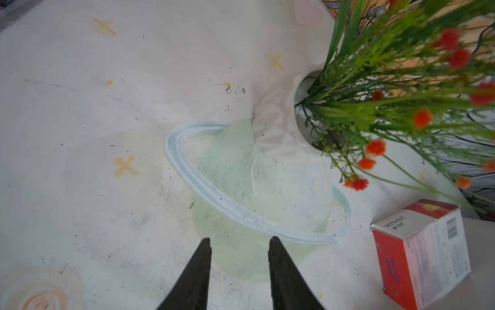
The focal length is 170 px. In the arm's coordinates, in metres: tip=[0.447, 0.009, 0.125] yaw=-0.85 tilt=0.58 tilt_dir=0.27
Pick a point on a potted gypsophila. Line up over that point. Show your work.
Potted gypsophila: pixel (401, 112)
Spot straight below the gripper: (216, 200)
Gap right in the image: about 0.085 m
Gap up in the image: about 0.070 m
Image right, in the arm's axes = (cos(yaw), sin(yaw)) = (cos(-0.85), sin(-0.85)) = (0.660, -0.751)
Image up, in the arm's axes = (-sin(yaw), cos(yaw)) = (0.751, 0.660)
Move = gap right * image right + gap up * image up = 0.085 * (0.660, -0.751) + 0.070 * (0.751, 0.660) = (0.109, -0.018) m
Goal = tip + move = (0.447, 0.009) + (0.109, -0.018) = (0.556, -0.009) m
Length of the move = sqrt(0.109^2 + (-0.018)^2) = 0.110 m
Lined up already (within 0.02 m)? 0.110 >= 0.02, so no
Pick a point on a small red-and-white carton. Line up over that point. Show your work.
Small red-and-white carton: pixel (420, 238)
Spot straight below the gripper: (216, 200)
Gap right in the image: about 0.278 m
Gap up in the image: about -0.058 m
Image right, in the arm's axes = (cos(yaw), sin(yaw)) = (cos(-0.85), sin(-0.85)) = (0.660, -0.751)
Image up, in the arm's axes = (-sin(yaw), cos(yaw)) = (0.751, 0.660)
Move = gap right * image right + gap up * image up = 0.278 * (0.660, -0.751) + (-0.058) * (0.751, 0.660) = (0.140, -0.247) m
Goal = tip + move = (0.447, 0.009) + (0.140, -0.247) = (0.587, -0.238) m
Length of the move = sqrt(0.140^2 + (-0.247)^2) = 0.284 m
Lined up already (within 0.02 m)? 0.284 >= 0.02, so no
